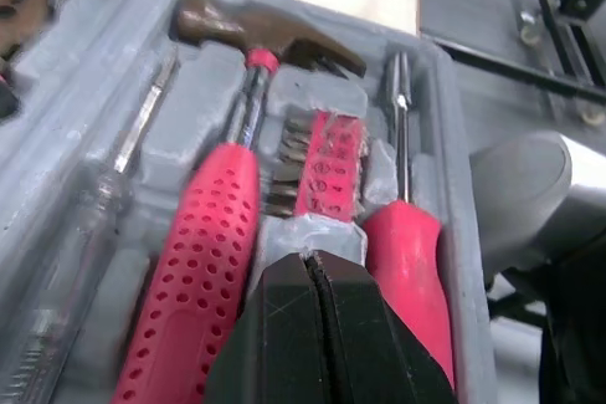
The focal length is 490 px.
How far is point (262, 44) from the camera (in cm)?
17.7
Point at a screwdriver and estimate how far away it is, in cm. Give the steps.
Position in the image: (402, 233)
Edges: (363, 225), (435, 218)
Size in pixels = sqrt((435 - 363)^2 + (225 - 218)^2) = 72 px
Physical size ≈ 2.0 cm
Depth = focal length * physical size / size in pixels = 490 * 2.0 / 72 = 13.6 cm
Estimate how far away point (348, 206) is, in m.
0.13
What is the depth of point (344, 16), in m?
0.20
